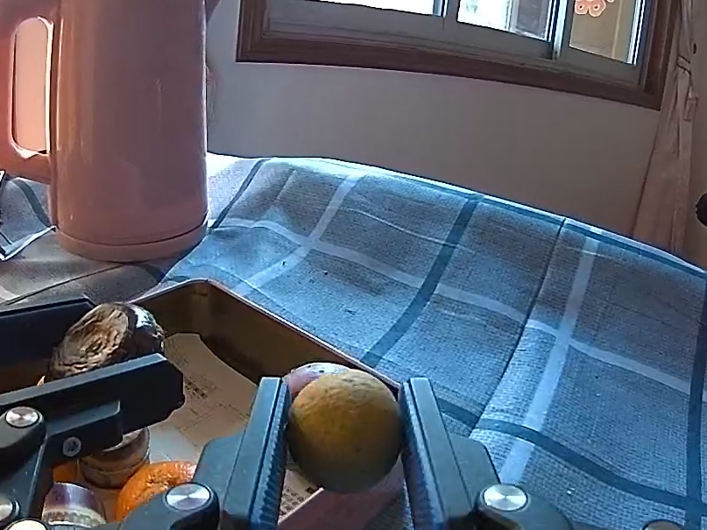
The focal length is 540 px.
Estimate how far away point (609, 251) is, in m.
0.375
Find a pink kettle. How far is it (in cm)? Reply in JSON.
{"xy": [121, 167], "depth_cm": 38.4}
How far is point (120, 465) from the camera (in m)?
0.150
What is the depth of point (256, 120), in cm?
119.1
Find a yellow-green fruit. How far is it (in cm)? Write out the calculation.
Pixel: (344, 420)
Opposite edges: (333, 373), (355, 492)
Span in pixels = sqrt((355 - 333)^2 + (492 - 373)^2) = 121 px
Real span: about 2.5 cm
Distance from the camera = focal length * real span / span in pixels = 540 * 2.5 / 121 = 11.2 cm
